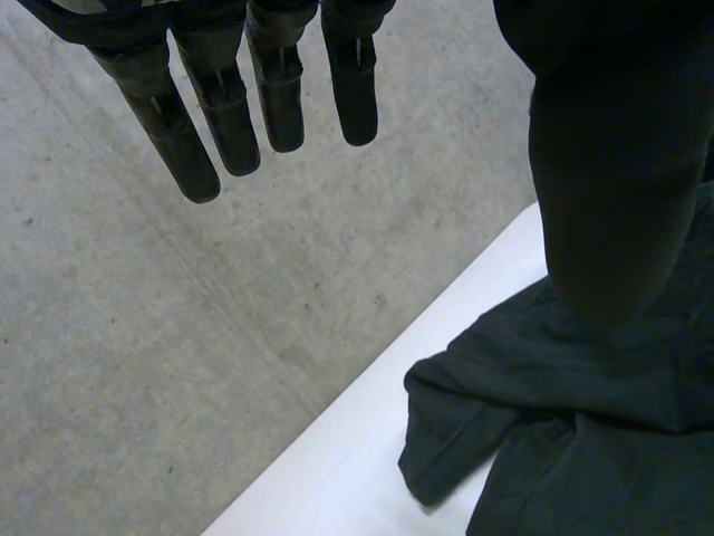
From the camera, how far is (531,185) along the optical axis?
989 millimetres

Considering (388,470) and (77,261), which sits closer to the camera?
(388,470)

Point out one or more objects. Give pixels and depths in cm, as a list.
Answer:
- garment (557, 423): 35.9 cm

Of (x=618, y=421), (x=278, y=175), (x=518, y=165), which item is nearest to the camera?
(x=618, y=421)

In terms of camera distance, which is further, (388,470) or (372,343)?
(372,343)

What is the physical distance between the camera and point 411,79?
0.883 m

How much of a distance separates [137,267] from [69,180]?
0.151 m

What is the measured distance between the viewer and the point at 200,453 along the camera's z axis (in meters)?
0.640

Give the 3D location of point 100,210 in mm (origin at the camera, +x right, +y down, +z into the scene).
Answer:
(-369, -88, 624)

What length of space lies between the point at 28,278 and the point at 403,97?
701mm

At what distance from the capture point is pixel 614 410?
33.2 cm

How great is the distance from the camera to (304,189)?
75.9cm

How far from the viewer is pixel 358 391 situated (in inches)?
27.51

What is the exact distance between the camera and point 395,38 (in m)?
0.879

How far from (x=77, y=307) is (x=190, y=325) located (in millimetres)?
150

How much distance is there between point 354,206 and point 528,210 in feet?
1.310

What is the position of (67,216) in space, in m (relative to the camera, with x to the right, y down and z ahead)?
(-0.406, -0.078, 0.606)

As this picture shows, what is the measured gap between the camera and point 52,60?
62.2 centimetres
